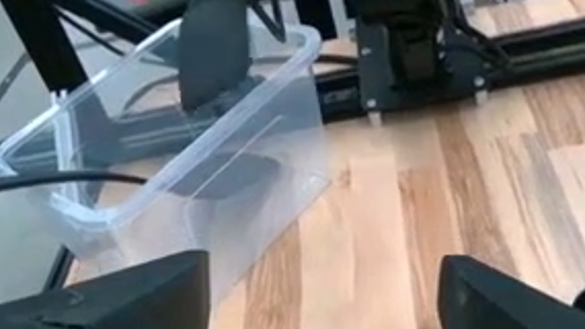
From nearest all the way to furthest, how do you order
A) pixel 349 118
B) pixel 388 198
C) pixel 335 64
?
1. pixel 388 198
2. pixel 349 118
3. pixel 335 64

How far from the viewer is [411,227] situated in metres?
0.562

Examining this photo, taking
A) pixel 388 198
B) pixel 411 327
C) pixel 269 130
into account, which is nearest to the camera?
pixel 411 327

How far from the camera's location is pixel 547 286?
1.580ft

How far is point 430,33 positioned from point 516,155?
14.7 cm

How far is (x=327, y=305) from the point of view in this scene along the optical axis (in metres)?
0.518

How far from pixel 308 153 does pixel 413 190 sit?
9.8cm

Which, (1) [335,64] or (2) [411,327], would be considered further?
(1) [335,64]

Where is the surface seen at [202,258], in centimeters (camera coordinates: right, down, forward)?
(-1.4, 1.5, 10.4)

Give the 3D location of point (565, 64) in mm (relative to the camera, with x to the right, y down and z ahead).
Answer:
(266, -97, 663)

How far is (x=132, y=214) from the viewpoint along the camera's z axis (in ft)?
1.468

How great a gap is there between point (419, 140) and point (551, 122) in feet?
0.390

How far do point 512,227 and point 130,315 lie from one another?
501mm

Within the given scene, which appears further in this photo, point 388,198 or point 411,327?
point 388,198

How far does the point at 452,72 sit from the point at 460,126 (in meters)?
0.061

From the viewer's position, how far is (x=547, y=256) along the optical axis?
50.3 centimetres

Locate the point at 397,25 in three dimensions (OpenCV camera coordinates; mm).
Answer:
(101, -135, 655)

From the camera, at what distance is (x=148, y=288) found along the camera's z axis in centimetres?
8.1

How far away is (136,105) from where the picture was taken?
0.622 m

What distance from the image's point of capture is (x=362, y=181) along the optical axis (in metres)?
0.622

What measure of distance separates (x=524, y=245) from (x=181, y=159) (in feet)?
0.879

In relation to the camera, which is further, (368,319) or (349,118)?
(349,118)

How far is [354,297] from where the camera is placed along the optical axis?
0.517 metres
